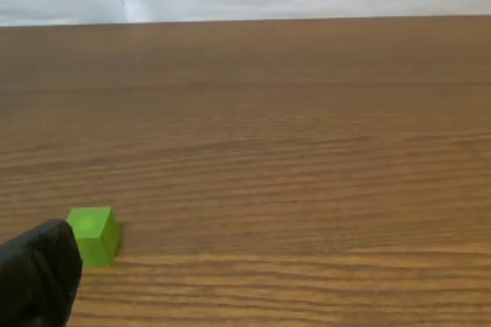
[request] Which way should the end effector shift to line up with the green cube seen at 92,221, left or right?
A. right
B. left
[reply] B
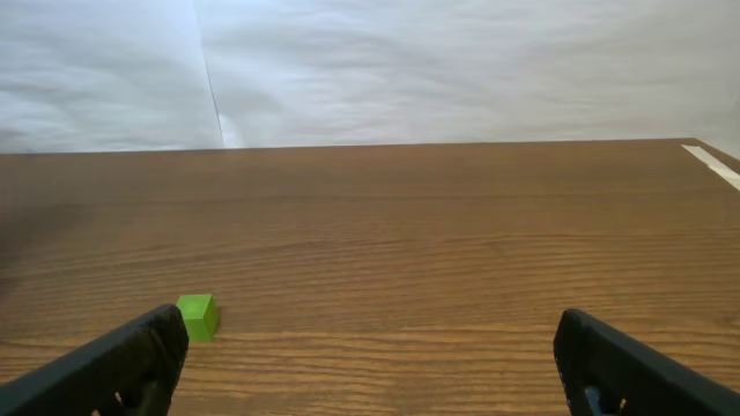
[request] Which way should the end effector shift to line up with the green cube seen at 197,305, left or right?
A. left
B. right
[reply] A
